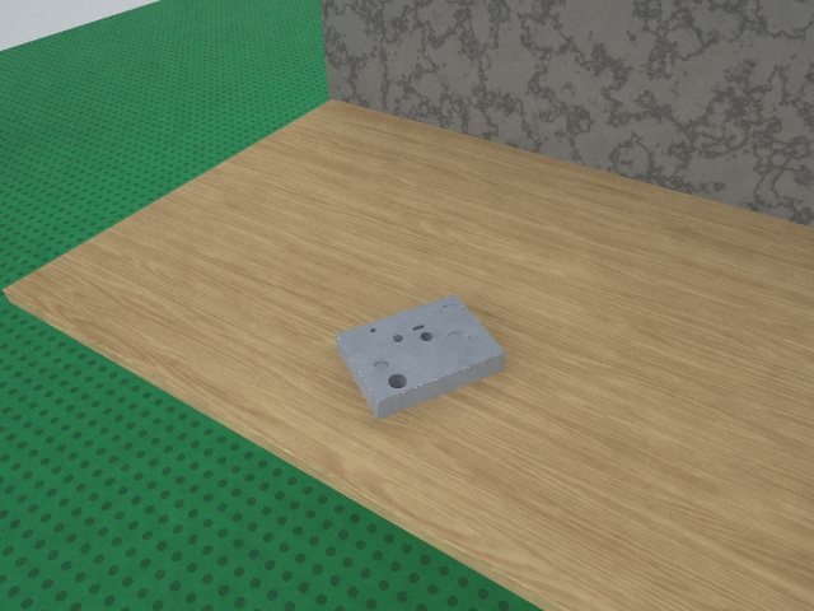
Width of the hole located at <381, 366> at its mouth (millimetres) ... 22 mm
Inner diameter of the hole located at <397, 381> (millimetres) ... 27 mm
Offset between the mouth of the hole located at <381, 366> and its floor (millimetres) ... 6 mm
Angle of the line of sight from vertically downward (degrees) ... 49 degrees
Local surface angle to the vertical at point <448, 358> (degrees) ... 90 degrees
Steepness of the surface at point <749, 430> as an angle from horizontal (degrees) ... 0 degrees
